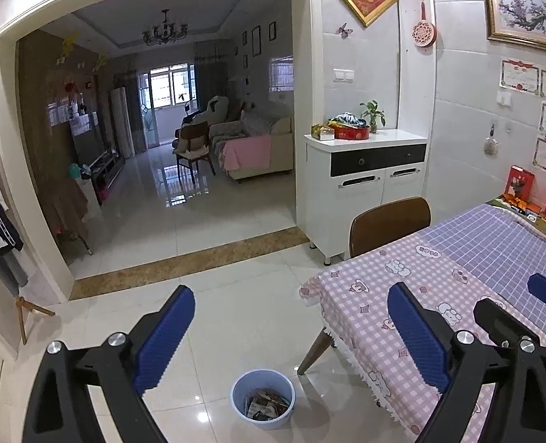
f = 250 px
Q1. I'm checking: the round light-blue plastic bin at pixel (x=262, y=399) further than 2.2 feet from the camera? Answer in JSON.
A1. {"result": true}

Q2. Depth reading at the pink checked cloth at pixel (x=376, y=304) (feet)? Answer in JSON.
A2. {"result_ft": 1.9}

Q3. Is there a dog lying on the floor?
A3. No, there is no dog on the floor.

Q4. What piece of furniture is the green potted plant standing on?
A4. The white cabinet

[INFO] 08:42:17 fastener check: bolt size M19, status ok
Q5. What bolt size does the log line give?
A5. M19

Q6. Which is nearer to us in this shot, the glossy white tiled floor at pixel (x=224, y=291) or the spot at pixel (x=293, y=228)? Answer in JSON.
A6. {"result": "glossy white tiled floor at pixel (x=224, y=291)"}

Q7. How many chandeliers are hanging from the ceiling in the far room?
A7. One

